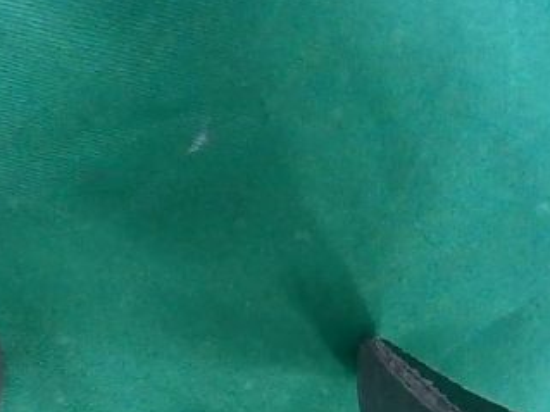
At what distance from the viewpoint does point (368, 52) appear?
0.402ft

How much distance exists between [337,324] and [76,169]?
6.3cm

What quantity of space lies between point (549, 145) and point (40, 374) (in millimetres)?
115

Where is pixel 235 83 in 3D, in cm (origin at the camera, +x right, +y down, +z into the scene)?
(-0.7, -2.1, 12.2)

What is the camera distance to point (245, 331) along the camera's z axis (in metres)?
0.145

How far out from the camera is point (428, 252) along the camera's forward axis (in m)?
0.140

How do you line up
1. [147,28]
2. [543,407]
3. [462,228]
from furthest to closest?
[543,407]
[462,228]
[147,28]

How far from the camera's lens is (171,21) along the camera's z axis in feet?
0.384

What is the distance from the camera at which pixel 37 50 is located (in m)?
0.117

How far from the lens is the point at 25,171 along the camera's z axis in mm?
125

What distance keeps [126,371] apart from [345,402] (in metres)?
0.051

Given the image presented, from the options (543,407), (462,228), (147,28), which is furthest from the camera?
(543,407)

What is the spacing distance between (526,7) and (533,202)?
37 mm

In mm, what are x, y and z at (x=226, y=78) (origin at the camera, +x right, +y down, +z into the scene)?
(-9, -22, 122)

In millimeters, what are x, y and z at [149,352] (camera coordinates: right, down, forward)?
(-28, 32, 145)

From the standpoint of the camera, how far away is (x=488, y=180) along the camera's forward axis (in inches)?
5.31

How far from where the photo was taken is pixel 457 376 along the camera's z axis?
6.08 inches

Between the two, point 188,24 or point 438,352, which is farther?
point 438,352

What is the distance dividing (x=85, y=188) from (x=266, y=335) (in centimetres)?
5.0

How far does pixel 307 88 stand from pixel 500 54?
34 mm

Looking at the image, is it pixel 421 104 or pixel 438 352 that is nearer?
pixel 421 104

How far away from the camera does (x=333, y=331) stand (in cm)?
14.6

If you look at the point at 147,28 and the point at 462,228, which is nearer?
the point at 147,28
